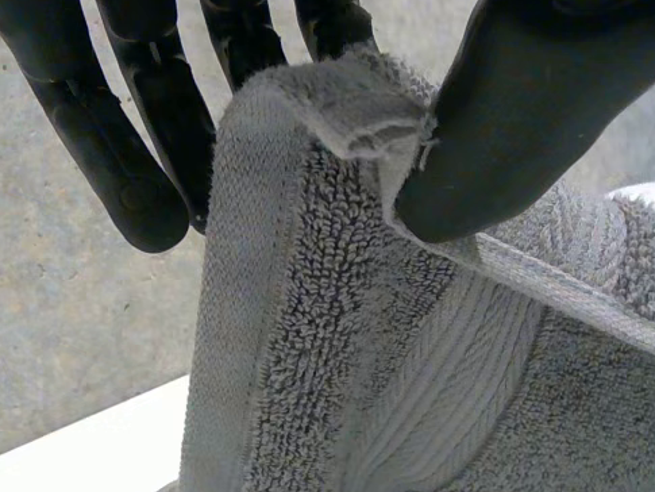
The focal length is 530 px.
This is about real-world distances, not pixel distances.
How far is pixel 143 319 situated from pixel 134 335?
0.81 inches

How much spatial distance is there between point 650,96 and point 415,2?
1.742 ft

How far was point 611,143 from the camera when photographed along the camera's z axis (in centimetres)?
93.9

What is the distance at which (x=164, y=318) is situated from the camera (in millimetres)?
601

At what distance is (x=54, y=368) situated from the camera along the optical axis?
21.67 inches

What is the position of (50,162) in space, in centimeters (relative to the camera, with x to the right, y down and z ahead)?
(-29.0, -8.7, 53.9)

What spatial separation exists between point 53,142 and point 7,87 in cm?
6.8

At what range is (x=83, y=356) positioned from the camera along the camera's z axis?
563 mm

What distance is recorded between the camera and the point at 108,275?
57.1 centimetres

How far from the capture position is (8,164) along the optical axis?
1.713 feet

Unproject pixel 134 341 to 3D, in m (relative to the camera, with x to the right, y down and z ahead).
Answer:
(-0.218, 0.107, 0.587)

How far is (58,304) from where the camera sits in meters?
0.550

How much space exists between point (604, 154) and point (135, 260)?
793 millimetres

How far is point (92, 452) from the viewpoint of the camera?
481mm

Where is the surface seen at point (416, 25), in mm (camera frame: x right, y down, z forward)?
(124, -310, 743)

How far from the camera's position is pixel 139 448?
465mm
